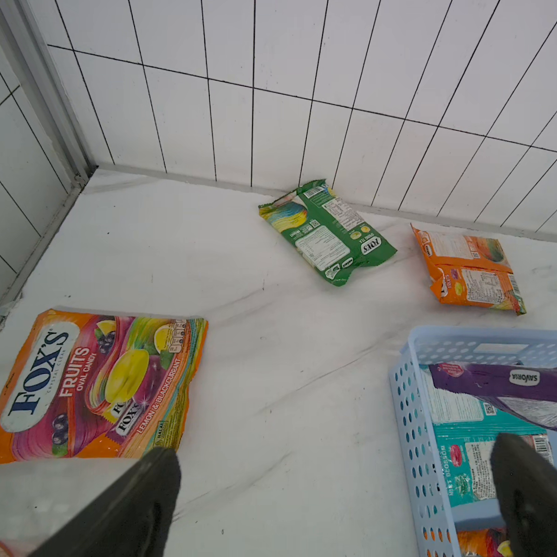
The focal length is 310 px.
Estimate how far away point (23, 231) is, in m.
0.390
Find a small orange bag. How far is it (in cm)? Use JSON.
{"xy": [471, 272], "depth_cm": 46.3}
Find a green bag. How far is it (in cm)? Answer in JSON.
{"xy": [327, 230], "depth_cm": 45.6}
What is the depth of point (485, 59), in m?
0.379
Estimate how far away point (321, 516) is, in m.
0.288
